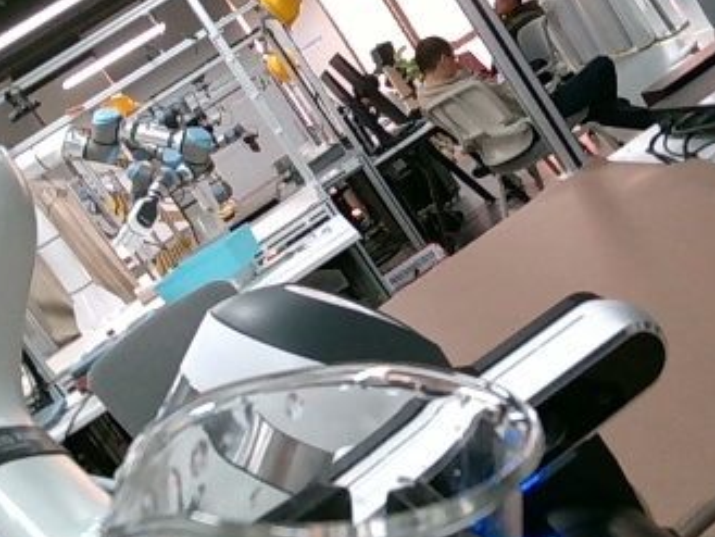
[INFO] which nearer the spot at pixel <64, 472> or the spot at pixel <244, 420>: the spot at pixel <244, 420>
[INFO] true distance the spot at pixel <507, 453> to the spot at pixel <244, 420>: 4.8cm
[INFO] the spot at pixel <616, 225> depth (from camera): 103.9cm
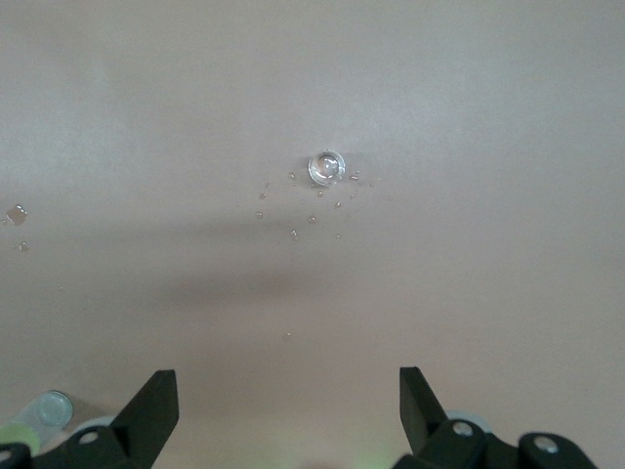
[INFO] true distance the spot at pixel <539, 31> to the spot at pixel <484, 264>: 35.1cm
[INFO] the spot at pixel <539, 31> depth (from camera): 54.1cm
